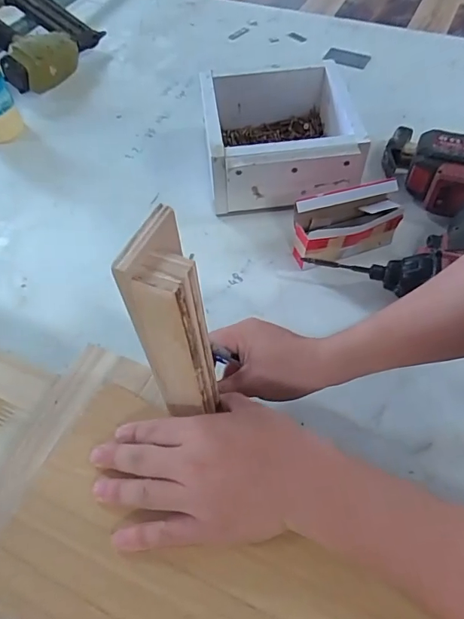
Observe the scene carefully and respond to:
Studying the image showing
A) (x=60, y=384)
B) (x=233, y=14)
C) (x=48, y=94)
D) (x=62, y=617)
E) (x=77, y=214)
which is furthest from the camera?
(x=233, y=14)

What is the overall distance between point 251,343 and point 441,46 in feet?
2.52

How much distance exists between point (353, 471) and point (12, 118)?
0.71 metres

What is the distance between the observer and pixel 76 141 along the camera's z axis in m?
0.72

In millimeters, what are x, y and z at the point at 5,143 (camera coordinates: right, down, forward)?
(-353, -259, 722)

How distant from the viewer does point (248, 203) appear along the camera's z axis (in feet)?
2.00

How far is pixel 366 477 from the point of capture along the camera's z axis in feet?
0.91

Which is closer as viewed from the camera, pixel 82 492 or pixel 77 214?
pixel 82 492

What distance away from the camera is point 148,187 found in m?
0.66

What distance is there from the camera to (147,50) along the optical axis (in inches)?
34.04

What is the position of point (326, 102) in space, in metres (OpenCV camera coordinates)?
(0.137, -0.300, 0.668)

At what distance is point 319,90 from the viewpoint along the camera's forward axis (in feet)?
2.23

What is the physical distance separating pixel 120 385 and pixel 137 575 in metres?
0.14

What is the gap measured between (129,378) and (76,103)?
0.60 m

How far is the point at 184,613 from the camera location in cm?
28.6

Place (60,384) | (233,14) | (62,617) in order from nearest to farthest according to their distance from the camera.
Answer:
(62,617) < (60,384) < (233,14)

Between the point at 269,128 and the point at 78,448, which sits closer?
the point at 78,448

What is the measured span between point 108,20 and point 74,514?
3.161 ft

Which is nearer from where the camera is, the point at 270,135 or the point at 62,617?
the point at 62,617

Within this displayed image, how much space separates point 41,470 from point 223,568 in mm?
149

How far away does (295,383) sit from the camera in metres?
0.39

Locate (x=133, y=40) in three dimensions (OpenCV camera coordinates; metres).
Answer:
(-0.187, -0.513, 0.881)

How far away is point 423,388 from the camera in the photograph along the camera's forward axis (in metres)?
0.48
